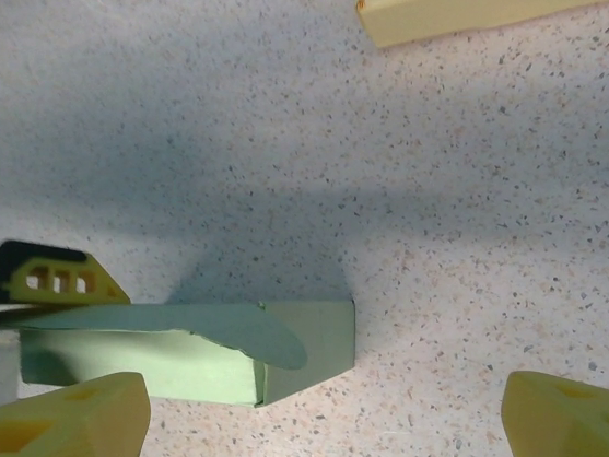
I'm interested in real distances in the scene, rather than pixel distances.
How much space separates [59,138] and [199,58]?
177 mm

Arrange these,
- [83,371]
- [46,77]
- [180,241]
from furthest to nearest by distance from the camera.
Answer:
[46,77] > [180,241] > [83,371]

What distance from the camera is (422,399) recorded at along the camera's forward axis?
0.759 feet

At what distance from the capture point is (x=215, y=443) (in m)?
0.283

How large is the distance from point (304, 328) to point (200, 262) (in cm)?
14.8

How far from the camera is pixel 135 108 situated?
388 mm

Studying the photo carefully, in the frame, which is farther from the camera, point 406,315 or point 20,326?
point 406,315

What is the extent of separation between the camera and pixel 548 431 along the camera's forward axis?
0.244ft

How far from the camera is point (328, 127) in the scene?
0.294m

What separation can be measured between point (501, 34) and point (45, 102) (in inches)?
17.29

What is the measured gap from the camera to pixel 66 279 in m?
0.212

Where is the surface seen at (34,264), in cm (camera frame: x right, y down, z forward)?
(-12.3, 1.6, 19.6)

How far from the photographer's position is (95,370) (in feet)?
0.659

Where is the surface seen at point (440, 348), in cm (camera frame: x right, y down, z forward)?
(7.5, 6.6, 23.3)

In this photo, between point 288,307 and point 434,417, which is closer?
point 288,307

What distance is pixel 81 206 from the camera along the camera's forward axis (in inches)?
15.54

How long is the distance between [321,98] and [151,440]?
0.272m

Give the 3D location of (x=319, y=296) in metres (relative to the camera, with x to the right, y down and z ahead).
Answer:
(0.010, 0.043, 0.272)

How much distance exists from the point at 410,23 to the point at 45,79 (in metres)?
0.401

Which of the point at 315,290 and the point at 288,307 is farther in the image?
the point at 315,290

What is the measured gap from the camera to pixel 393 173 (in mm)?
266

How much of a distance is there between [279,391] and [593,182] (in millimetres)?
188

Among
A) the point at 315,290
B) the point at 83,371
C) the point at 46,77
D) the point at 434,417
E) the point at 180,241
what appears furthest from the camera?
the point at 46,77
